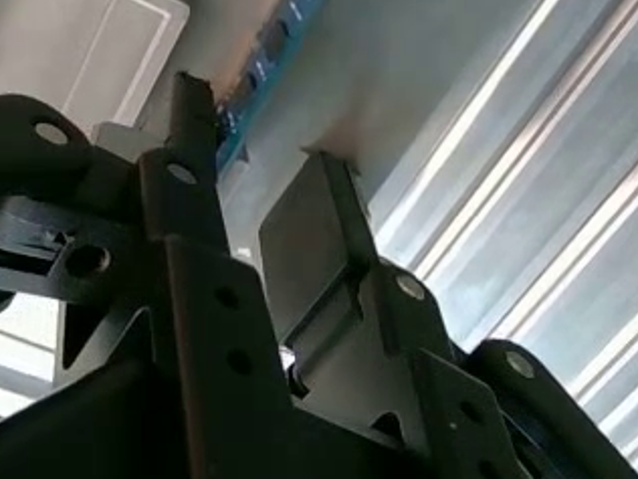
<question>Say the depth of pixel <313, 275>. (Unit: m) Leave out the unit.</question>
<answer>0.139</answer>
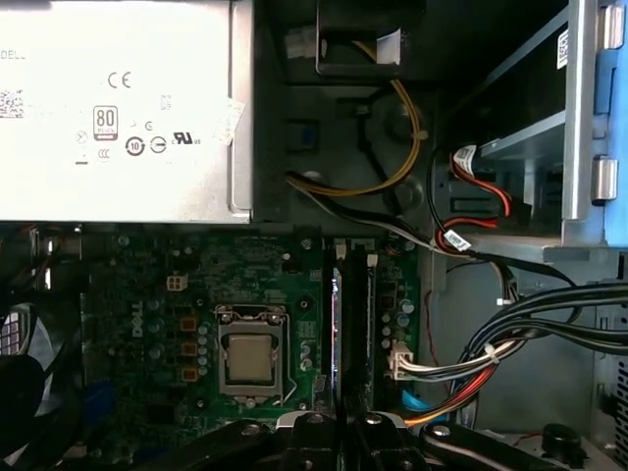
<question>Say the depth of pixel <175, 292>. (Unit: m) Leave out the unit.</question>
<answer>0.279</answer>
